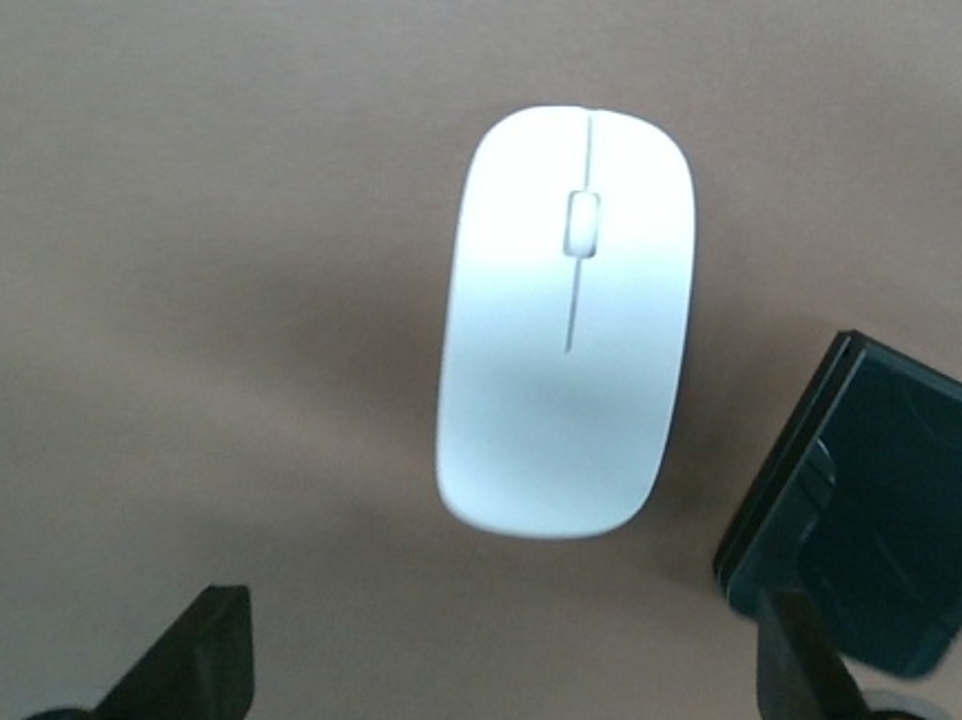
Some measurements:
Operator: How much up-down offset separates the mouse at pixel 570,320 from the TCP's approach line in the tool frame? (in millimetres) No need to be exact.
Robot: 50mm up
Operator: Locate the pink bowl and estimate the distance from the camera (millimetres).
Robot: No pink bowl visible
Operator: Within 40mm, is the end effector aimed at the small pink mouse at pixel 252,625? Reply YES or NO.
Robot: No small pink mouse in this image
